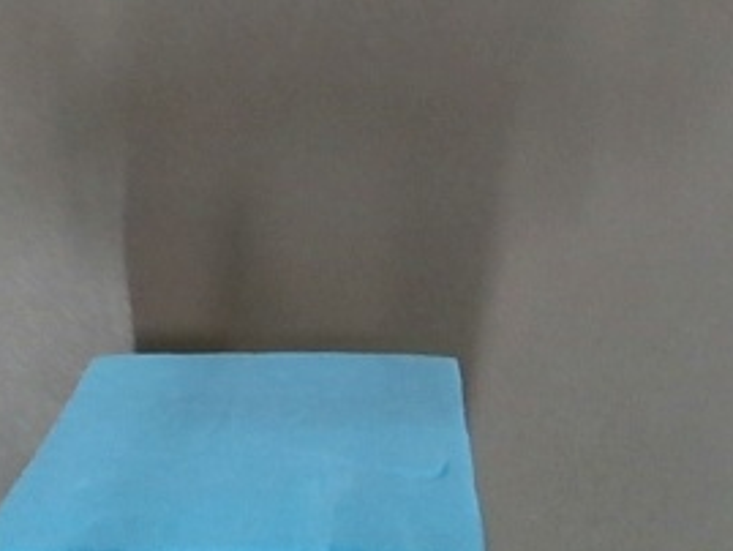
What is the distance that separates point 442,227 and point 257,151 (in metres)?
0.04

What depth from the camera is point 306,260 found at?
0.615ft

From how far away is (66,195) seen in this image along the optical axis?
17.8cm

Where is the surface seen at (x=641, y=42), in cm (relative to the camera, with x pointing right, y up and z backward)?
(4.6, 3.9, -17.7)

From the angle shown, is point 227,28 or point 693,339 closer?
point 227,28

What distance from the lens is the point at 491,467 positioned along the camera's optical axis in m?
0.21

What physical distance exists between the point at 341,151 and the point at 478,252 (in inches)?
1.23

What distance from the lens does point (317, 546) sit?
0.384 feet

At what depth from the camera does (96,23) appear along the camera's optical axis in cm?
16.7

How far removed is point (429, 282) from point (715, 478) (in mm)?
74

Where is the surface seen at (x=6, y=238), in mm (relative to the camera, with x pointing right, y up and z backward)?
(-62, 6, -180)

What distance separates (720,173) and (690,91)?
17 mm

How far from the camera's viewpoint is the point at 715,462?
21.3cm

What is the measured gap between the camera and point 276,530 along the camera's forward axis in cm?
12.0

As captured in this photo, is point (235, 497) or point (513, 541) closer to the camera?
point (235, 497)

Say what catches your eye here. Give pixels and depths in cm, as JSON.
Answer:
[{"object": "cube", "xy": [238, 519], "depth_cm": 12.2}]

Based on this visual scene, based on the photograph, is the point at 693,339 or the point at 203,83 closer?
the point at 203,83

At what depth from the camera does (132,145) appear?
0.577ft
